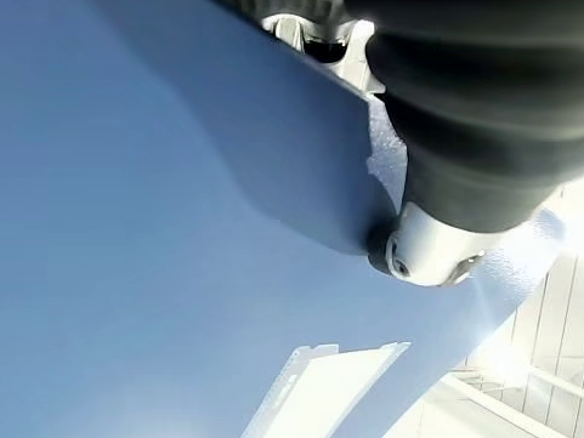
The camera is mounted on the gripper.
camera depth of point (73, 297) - 9 cm
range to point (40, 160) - 7 cm
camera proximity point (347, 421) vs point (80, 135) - point (80, 135)
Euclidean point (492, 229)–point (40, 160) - 9 cm
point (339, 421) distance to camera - 19 cm
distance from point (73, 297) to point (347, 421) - 16 cm
